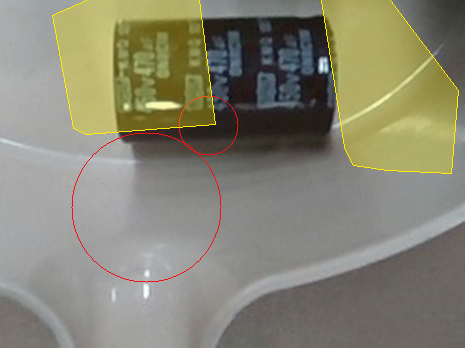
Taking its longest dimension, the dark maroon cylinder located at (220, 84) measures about 51 millimetres.
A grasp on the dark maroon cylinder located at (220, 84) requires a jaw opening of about 28 millimetres.
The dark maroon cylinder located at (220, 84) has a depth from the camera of 169 millimetres.
